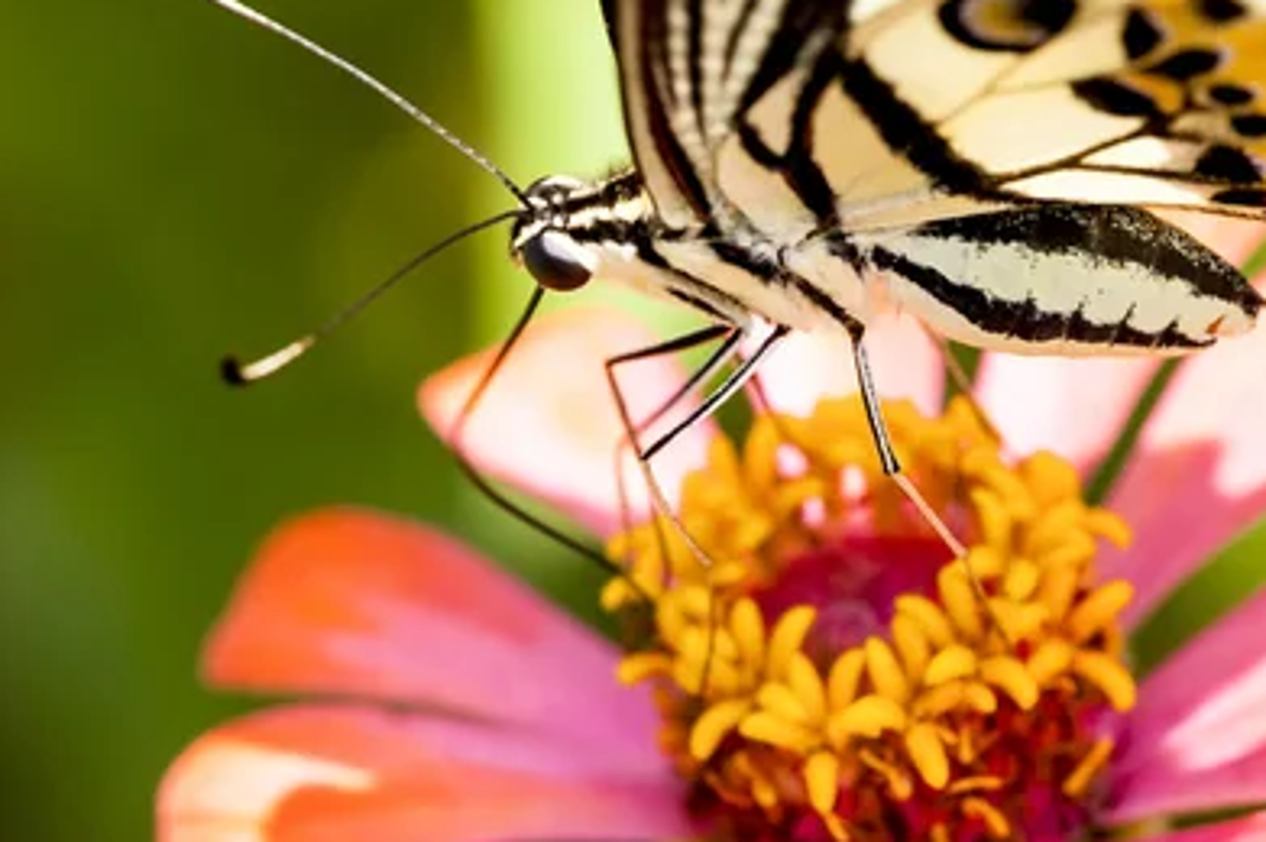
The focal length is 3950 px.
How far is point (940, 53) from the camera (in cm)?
13.5
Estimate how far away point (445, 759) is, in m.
0.155
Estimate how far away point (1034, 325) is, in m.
0.144
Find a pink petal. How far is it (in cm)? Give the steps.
Pixel: (380, 804)
Edges: (160, 817), (678, 785)
Apparent size = √((678 - 160)² + (817 - 785)²) = 519 px
Physical size ≈ 2.0 cm
Depth = focal length × physical size / apparent size = 3950 × 2.0 / 519 = 15.2 cm
